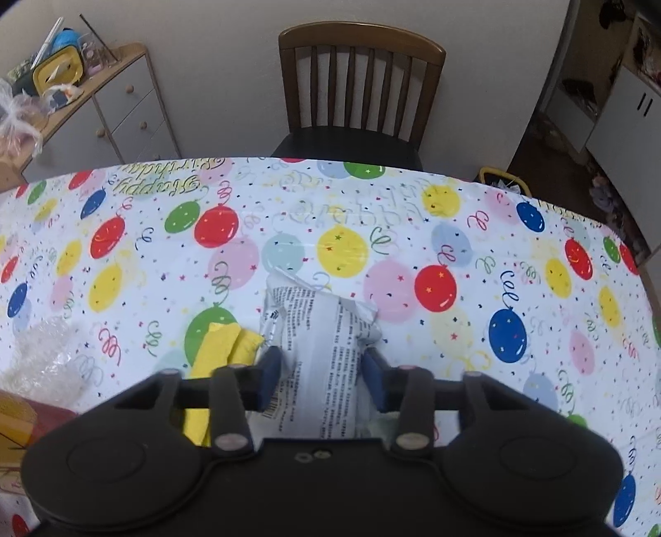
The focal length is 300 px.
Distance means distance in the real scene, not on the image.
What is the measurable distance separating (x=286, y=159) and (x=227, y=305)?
0.17 meters

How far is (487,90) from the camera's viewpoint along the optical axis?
75.2cm

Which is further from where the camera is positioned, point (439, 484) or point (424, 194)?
point (424, 194)

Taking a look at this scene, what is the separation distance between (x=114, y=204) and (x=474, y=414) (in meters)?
0.38

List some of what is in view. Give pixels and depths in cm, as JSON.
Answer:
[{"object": "wooden chair", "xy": [360, 82], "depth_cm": 79.3}, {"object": "yellow cloth", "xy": [223, 347], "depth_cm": 18.8}, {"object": "cabinet", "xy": [103, 103], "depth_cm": 54.1}, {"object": "white printed soft packet", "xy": [318, 330], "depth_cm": 16.7}]

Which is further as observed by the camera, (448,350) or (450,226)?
(450,226)

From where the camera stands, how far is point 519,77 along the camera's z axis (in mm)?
681

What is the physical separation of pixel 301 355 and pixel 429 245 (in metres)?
0.16

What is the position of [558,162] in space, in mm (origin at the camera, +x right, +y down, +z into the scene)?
(1683, -851, 1606)

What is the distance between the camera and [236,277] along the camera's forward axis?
23.9 cm

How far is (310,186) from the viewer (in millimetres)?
291

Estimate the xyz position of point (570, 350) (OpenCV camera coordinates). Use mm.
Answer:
(219, 61, 204)

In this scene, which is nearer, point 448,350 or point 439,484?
point 439,484

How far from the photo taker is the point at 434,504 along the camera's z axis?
0.130 feet

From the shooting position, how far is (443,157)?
102.2cm

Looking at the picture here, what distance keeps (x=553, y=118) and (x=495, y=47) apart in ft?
6.61

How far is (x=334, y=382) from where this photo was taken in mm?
153

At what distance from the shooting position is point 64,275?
0.24m
